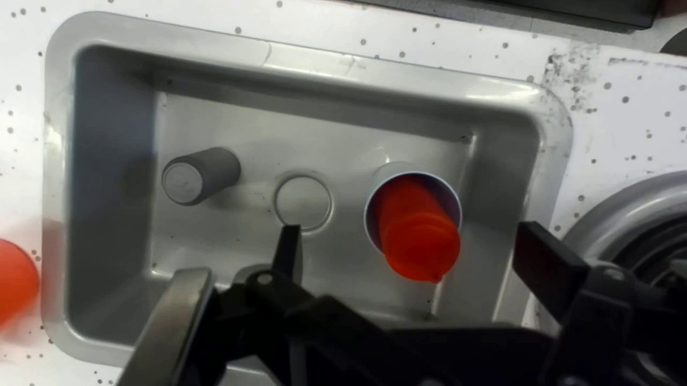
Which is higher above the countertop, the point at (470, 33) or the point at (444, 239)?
point at (444, 239)
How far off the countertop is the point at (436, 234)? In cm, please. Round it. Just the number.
3
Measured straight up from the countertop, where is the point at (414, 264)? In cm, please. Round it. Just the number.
3
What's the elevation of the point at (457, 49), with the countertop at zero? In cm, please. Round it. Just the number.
0
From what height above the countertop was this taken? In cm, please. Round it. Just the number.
19
